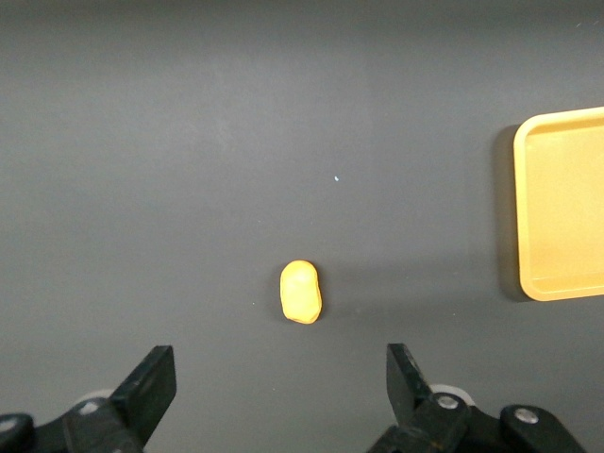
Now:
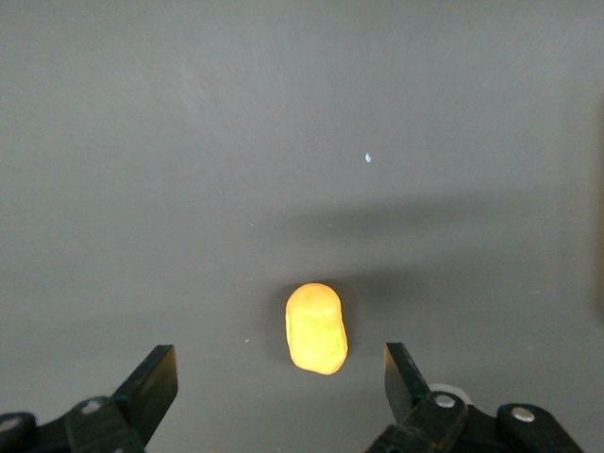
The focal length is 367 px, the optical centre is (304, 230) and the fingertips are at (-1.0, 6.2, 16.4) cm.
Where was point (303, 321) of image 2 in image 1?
[292, 284]
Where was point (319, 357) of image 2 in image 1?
[301, 309]
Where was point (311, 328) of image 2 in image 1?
[297, 289]
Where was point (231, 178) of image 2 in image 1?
[247, 190]
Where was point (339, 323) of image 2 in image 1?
[316, 285]
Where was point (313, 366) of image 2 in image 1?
[298, 316]
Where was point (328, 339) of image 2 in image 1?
[309, 296]
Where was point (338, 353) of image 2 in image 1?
[314, 306]
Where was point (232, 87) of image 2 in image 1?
[250, 132]
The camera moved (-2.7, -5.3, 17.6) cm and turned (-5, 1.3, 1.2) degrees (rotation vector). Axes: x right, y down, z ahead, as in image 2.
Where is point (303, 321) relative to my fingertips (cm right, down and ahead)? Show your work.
Same point in image 1: (292, 284)
Lens distortion: small
With the camera's turn undone = (292, 284) rotated by (5, -1.3, -1.2) degrees = (285, 252)
Parallax in y = 252 − 321 = -69 px
Pixels from centre = 252 − 230 = 22 px
Depth = (focal length × move down − pixels from centre × move ahead) ÷ parallax = (367 × (-5.3) − 22 × 17.6) ÷ (-69) = (-1945.1 − 387.2) ÷ (-69) = -2332.3 ÷ (-69) = 33.8 cm
Right of the camera = (x − centre x) × depth ÷ focal length = (303 − 304) × 33.8 ÷ 367 = -0.1 cm
Down from the camera = (y − centre y) × depth ÷ focal length = (321 − 230) × 33.8 ÷ 367 = 8.4 cm
Offset = (right, down, depth) − fingertips = (-0.1, 8.4, 33.8) − (-1.0, 6.2, 16.4) = (0.9, 2.2, 17.4) cm
Between the fingers? no
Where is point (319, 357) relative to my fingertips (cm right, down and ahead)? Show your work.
Same point in image 1: (301, 309)
Lens distortion: small
With the camera's turn undone = (301, 309) rotated by (5, -1.3, -1.2) degrees = (294, 276)
Parallax in y = 276 − 357 = -81 px
Pixels from centre = 276 − 230 = 46 px
Depth = (focal length × move down − pixels from centre × move ahead) ÷ parallax = (367 × (-5.3) − 46 × 17.6) ÷ (-81) = (-1945.1 − 809.6) ÷ (-81) = -2754.7 ÷ (-81) = 34.0 cm
Right of the camera = (x − centre x) × depth ÷ focal length = (319 − 304) × 34.0 ÷ 367 = 1.4 cm
Down from the camera = (y − centre y) × depth ÷ focal length = (357 − 230) × 34.0 ÷ 367 = 11.8 cm
Offset = (right, down, depth) − fingertips = (1.4, 11.8, 34.0) − (-1.0, 6.2, 16.4) = (2.4, 5.6, 17.6) cm
Between the fingers? no
